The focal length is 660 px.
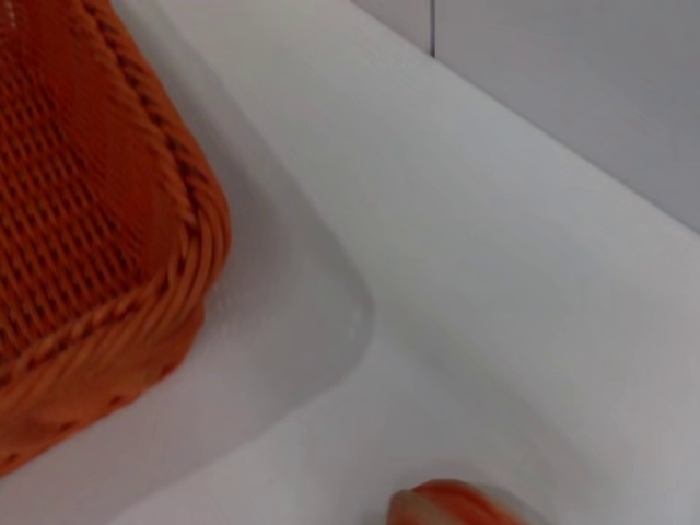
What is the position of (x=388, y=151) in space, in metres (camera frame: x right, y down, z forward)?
(0.015, -0.054, 0.320)

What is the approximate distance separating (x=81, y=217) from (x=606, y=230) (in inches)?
9.10

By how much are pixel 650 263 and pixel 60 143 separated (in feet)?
0.905

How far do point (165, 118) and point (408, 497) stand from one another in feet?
0.490

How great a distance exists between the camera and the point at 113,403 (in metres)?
0.245

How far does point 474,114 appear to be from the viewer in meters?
0.328

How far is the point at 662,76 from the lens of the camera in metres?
0.251

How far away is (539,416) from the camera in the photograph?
245 millimetres

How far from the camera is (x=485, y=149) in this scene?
31.5 cm

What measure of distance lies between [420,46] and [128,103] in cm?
18.3

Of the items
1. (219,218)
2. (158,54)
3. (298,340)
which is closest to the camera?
(219,218)

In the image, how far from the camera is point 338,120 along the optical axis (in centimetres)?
33.3

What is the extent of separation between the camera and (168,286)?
0.181 metres

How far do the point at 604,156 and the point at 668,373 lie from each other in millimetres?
101

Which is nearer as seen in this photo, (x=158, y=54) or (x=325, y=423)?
(x=325, y=423)

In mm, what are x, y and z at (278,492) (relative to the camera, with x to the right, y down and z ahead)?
(-28, 82, 239)

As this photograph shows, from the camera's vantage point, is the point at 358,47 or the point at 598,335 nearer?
the point at 598,335

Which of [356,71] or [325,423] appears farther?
[356,71]

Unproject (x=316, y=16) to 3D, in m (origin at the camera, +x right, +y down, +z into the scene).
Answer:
(-0.023, -0.140, 0.377)

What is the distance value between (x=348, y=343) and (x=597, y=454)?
100 mm

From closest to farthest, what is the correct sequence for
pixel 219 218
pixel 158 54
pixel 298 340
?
1. pixel 219 218
2. pixel 298 340
3. pixel 158 54

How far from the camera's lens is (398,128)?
0.327 meters

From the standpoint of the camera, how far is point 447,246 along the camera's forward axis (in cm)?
28.7
